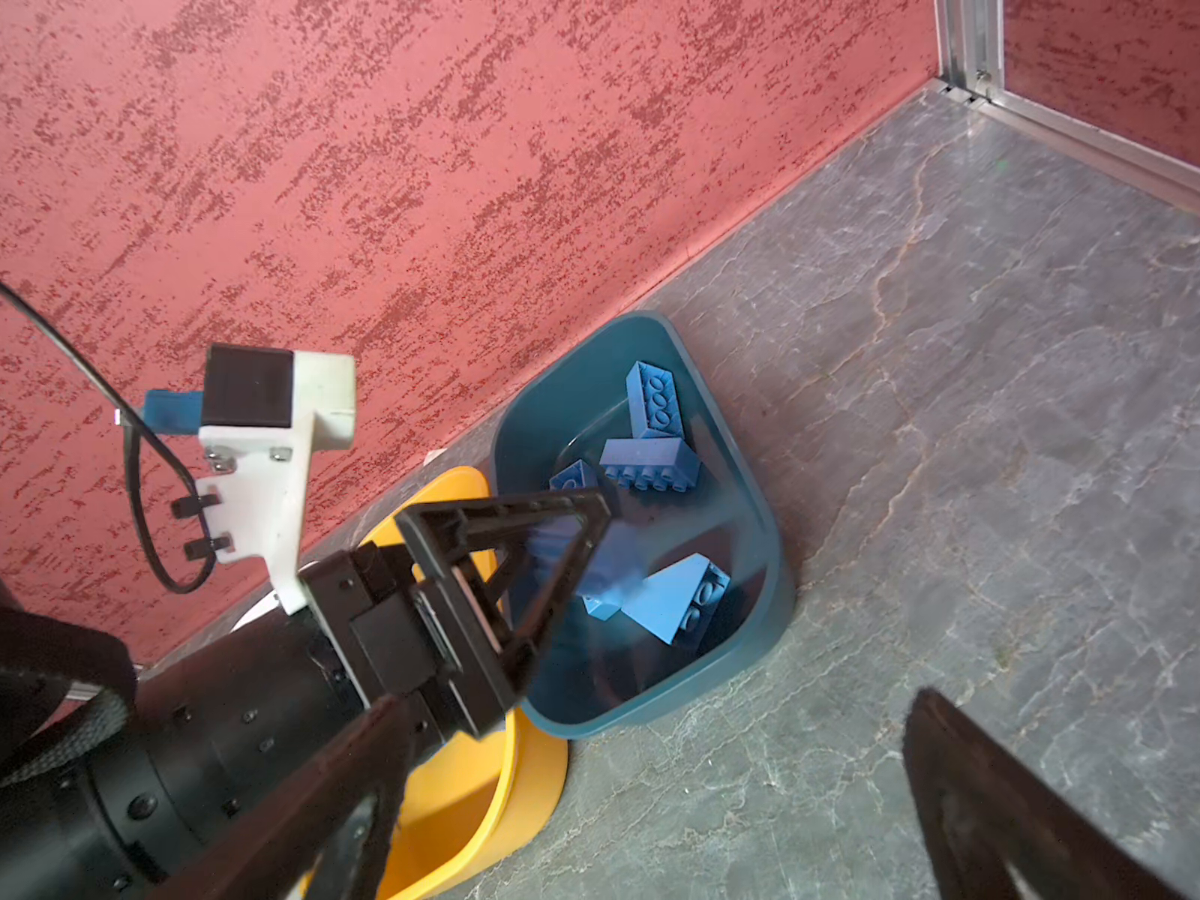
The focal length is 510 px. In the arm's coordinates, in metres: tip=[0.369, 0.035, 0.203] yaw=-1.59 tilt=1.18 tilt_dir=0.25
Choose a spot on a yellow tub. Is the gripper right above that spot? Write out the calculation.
Yellow tub: pixel (522, 757)
Going straight down, the gripper lands at: (878, 786)
Offset right in the image ≈ -0.159 m
Offset up in the image ≈ 0.015 m
Image right, in the arm's axes = (cos(yaw), sin(yaw)) = (cos(-1.59), sin(-1.59)) = (-0.019, -1.000)
Image up, in the arm's axes = (-sin(yaw), cos(yaw)) = (1.000, -0.019)
Move = offset right × image right + offset up × image up = -0.159 × (-0.019, -1.000) + 0.015 × (1.000, -0.019) = (0.018, 0.159) m
Target = tip + move = (0.369, 0.035) + (0.018, 0.159) = (0.387, 0.194) m
Length of the move = √(0.018² + 0.159²) = 0.160 m
Lined up (within 0.02 m)? 0.160 ≥ 0.02, so no
